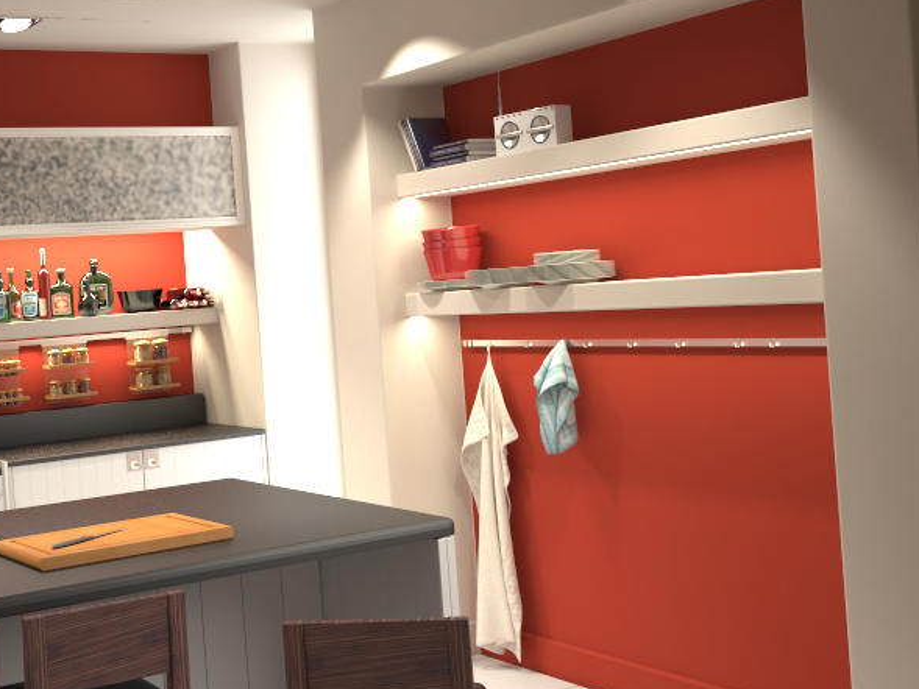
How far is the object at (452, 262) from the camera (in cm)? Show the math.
Opposite edges: (426, 263), (480, 259)
True span ≈ 23.9 cm
Apparent span = √((480 − 426)² + (263 − 259)²) = 54 px
Focal length ≈ 1380 px
Depth = focal length × true span / apparent span = 1380 × 23.9 / 54 = 610.8 cm
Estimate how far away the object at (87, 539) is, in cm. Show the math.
Opposite edges: (52, 548), (121, 528)
True span ≈ 19.8 cm
Apparent span = √((121 − 52)² + (548 − 528)²) = 72 px
Depth = focal length × true span / apparent span = 1380 × 19.8 / 72 = 379.5 cm
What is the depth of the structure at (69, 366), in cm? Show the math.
Opposite edges: (69, 338), (69, 402)
True span ≈ 33.8 cm
Apparent span = 402 − 338 = 64 px
Depth = focal length × true span / apparent span = 1380 × 33.8 / 64 = 728.8 cm
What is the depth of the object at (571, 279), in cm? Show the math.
Opposite edges: (529, 283), (613, 278)
True span ≈ 32.3 cm
Apparent span = √((613 − 529)² + (283 − 278)²) = 84 px
Depth = focal length × true span / apparent span = 1380 × 32.3 / 84 = 530.6 cm
